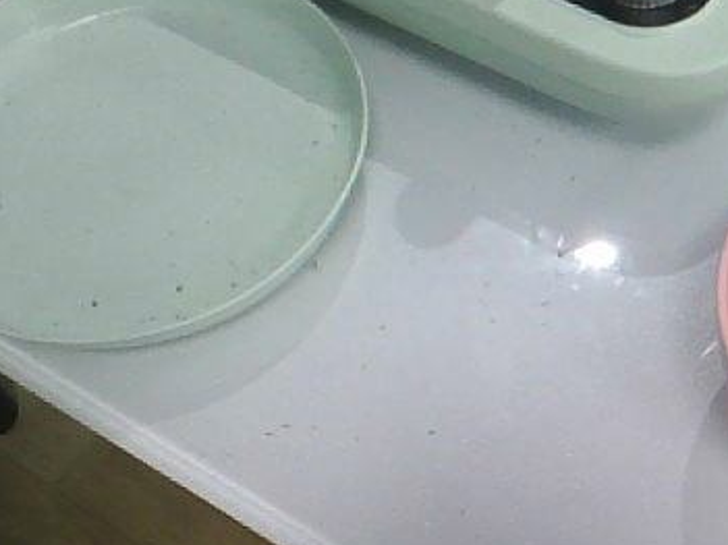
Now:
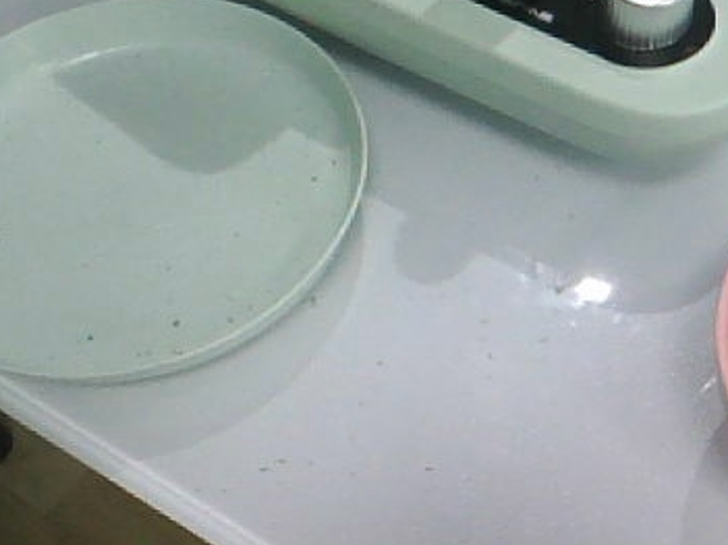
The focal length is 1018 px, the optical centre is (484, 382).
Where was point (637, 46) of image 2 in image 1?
[639, 5]
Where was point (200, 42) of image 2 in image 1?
[199, 5]
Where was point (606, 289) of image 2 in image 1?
[608, 252]
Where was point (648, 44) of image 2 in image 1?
[649, 2]
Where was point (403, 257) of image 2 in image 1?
[405, 222]
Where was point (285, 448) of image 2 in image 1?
[289, 412]
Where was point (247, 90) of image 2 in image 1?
[247, 53]
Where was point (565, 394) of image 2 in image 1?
[567, 357]
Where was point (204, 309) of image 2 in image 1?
[207, 274]
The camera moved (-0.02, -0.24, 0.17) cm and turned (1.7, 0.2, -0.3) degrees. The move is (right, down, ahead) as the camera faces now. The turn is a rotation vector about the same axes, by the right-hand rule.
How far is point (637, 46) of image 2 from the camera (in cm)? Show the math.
Match in image 1: (639, 5)
Lens distortion: small
Without the rotation = (639, 5) rotated by (-1.7, -0.2, 0.3) degrees = (636, 40)
Parallax in y = 40 - 46 = -6 px, too small to triangulate
Depth ≈ 35.8 cm
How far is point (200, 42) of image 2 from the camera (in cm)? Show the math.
Match in image 1: (199, 5)
Lens distortion: small
Without the rotation = (199, 5) rotated by (-1.7, -0.2, 0.3) degrees = (200, 37)
Parallax in y = 37 - 42 = -5 px, too small to triangulate
Depth ≈ 44.0 cm
